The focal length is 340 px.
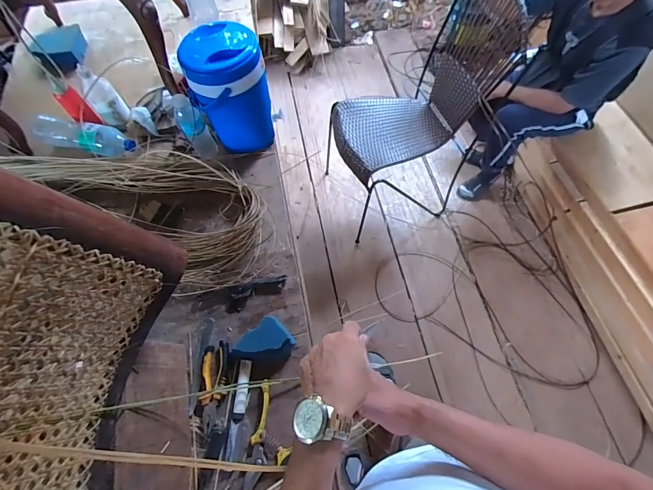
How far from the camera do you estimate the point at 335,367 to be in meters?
0.38

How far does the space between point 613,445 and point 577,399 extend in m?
0.16

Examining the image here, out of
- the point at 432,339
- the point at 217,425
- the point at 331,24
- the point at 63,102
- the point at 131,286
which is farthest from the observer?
the point at 331,24

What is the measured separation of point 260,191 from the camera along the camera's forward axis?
32.71 inches

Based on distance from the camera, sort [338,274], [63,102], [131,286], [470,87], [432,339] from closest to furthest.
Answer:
[131,286] → [63,102] → [470,87] → [432,339] → [338,274]

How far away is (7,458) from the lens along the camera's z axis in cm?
38.7

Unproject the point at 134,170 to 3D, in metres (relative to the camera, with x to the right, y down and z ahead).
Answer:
(-0.474, -0.185, 0.838)

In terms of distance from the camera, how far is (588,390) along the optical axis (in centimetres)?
126.2

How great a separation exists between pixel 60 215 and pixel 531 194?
1740mm

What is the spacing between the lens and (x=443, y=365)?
132.7 cm

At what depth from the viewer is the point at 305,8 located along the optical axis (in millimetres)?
1908

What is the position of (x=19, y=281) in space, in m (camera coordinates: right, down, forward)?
(-0.334, 0.039, 0.370)

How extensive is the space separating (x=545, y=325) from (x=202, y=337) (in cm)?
132.9

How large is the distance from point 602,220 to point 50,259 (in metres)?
1.64

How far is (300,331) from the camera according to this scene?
70.9cm

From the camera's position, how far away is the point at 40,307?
15.71 inches

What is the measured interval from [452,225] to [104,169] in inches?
54.43

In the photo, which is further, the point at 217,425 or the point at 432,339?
the point at 432,339

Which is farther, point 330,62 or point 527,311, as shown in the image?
point 330,62

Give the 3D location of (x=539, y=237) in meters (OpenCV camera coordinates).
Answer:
(0.956, -0.033, 1.524)

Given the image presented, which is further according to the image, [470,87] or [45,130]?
[470,87]

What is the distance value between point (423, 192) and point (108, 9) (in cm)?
146.5

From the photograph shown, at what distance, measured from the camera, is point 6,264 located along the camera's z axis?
360 millimetres
